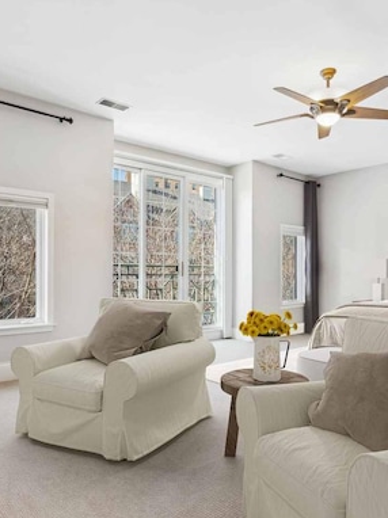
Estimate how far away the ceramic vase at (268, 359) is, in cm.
232.8
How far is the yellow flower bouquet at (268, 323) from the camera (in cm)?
240.0
